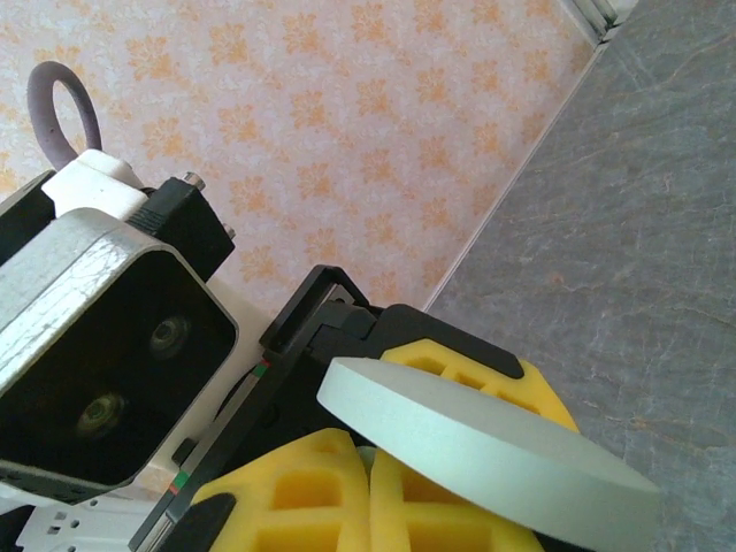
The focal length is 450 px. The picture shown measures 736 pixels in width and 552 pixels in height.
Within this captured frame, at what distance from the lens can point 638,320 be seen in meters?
0.385

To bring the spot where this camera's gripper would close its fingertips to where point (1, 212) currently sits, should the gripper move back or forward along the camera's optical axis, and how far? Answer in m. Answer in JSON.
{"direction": "forward", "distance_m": 0.048}

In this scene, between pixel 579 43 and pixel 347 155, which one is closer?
pixel 347 155

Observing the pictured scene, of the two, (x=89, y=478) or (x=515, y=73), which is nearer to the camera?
(x=89, y=478)

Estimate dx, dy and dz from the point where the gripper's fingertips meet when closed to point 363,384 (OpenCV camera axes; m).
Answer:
(-0.002, -0.018, -0.025)

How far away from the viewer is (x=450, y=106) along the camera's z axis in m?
0.677

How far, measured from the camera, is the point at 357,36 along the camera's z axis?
0.606m

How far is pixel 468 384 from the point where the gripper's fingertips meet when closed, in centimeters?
3.0

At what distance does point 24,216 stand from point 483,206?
2.191 ft

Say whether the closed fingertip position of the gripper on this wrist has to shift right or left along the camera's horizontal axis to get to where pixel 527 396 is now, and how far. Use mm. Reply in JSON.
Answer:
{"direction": "right", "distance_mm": 36}

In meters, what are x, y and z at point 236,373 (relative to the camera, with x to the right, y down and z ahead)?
(-0.041, 0.030, 0.134)

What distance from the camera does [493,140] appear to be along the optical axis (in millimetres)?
715

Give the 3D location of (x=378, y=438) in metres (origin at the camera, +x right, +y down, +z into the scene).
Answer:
(0.001, 0.023, 0.063)

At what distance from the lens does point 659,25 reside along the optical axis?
1.881 feet

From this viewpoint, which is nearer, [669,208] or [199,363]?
[199,363]

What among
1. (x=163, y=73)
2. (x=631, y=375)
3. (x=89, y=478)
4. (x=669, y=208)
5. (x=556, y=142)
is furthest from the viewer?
(x=556, y=142)

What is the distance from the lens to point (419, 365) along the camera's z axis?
0.375ft

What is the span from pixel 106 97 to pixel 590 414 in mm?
612

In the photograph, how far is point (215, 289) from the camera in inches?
4.75

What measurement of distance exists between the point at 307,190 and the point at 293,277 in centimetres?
12.8

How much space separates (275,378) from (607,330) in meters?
0.369

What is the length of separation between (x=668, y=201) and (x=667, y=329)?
0.446ft

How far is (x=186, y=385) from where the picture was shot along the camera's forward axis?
97 mm

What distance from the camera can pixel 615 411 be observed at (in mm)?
360

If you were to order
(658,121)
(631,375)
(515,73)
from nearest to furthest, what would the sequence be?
(631,375), (658,121), (515,73)

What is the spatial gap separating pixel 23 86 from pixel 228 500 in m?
0.617

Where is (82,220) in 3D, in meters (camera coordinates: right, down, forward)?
(-0.053, -0.010, 0.081)
